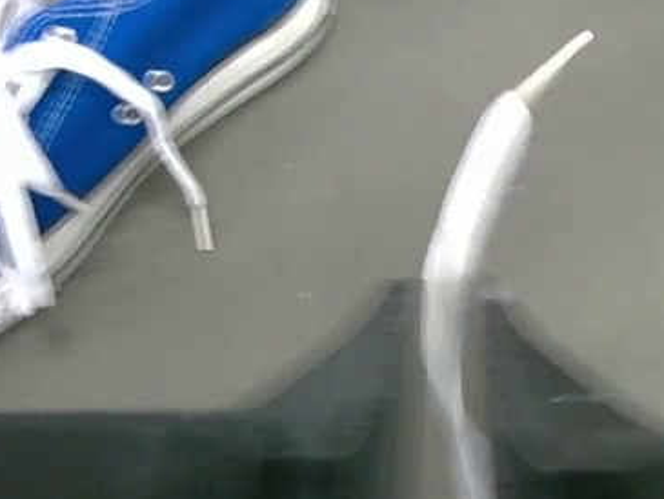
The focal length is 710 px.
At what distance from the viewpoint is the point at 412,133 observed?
0.954 feet

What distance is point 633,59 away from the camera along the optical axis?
0.884 feet

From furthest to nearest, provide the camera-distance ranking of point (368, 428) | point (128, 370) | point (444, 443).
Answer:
1. point (128, 370)
2. point (444, 443)
3. point (368, 428)

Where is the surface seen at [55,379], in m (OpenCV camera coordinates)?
(-0.109, 0.051, 0.304)

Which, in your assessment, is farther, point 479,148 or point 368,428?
point 479,148

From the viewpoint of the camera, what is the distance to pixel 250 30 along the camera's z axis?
29.2 cm

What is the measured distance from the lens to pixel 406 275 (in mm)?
270

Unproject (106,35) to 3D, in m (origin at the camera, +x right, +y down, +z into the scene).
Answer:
(-0.084, -0.080, 0.275)

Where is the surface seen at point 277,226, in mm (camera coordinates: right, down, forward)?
(-21, -10, 296)

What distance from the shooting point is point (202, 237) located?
0.305 m

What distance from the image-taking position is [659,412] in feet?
0.735

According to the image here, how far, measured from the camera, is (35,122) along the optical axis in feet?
0.901

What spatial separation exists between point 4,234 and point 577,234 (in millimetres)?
212

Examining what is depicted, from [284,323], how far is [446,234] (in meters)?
0.071

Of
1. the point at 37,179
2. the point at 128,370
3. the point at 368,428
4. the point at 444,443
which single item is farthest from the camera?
the point at 128,370

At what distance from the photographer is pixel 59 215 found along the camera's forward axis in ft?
0.950

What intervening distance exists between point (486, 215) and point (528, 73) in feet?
0.219

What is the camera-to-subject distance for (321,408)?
0.272 feet

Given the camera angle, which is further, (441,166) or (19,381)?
(19,381)

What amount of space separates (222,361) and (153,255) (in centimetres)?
5.9

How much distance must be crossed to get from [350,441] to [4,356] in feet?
0.926

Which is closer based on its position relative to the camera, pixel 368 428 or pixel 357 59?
pixel 368 428
